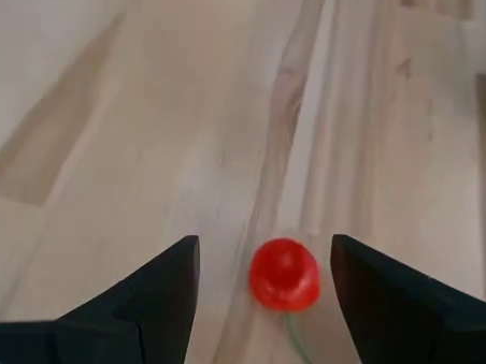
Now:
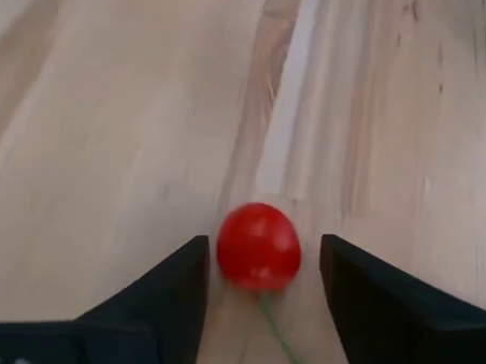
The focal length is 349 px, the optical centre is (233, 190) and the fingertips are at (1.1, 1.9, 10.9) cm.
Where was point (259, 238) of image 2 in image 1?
[285, 268]
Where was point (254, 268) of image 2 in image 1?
[281, 293]
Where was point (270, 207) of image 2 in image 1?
[293, 242]
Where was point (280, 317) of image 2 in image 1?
[302, 335]
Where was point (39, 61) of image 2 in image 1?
[87, 110]
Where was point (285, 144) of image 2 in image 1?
[301, 186]
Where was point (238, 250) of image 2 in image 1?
[267, 278]
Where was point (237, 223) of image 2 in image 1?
[266, 255]
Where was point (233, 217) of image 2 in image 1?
[263, 250]
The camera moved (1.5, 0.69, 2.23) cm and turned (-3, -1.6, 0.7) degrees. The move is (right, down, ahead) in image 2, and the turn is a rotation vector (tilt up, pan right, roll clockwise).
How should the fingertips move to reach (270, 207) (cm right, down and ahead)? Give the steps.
In image 1: (293, 242)
Lens distortion: small
Without the rotation = (293, 242) rotated by (3, 1.6, -0.7) degrees = (303, 223)
Disparity in x = 303 - 270 = 33 px
Pixels from centre = 303 - 233 = 70 px
Depth = (focal length * move right - pixels from centre * move ahead) / disparity = (349 * 1.5 - 70 * 2.23) / 33 = (523.5 - 156.1) / 33 = 367.4 / 33 = 11.1 cm
Right of the camera = (x - centre x) * depth / focal length = (270 - 233) * 11.1 / 349 = 1.2 cm
Down from the camera = (y - centre y) * depth / focal length = (207 - 190) * 11.1 / 349 = 0.5 cm
From the fingertips = (right, down, depth) - fingertips = (1.2, 0.5, 11.1) - (1.1, 1.9, 10.9) = (0.1, -1.4, 0.2) cm
Would closing now pinch that exact spot? maybe
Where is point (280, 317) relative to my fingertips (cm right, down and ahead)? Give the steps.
In image 1: (302, 335)
Lens distortion: small
Without the rotation = (302, 335) rotated by (3, 1.6, -0.7) degrees = (312, 314)
Disparity in x = 312 - 280 = 32 px
Pixels from centre = 312 - 233 = 79 px
Depth = (focal length * move right - pixels from centre * move ahead) / disparity = (349 * 1.5 - 79 * 2.23) / 32 = (523.5 - 176.17) / 32 = 347.33 / 32 = 10.9 cm
Right of the camera = (x - centre x) * depth / focal length = (280 - 233) * 10.9 / 349 = 1.5 cm
Down from the camera = (y - centre y) * depth / focal length = (317 - 190) * 10.9 / 349 = 4.0 cm
From the fingertips = (right, down, depth) - fingertips = (1.5, 4.0, 10.9) - (1.1, 1.9, 10.9) = (0.4, 2.1, 0.0) cm
Would closing now pinch that exact spot? no
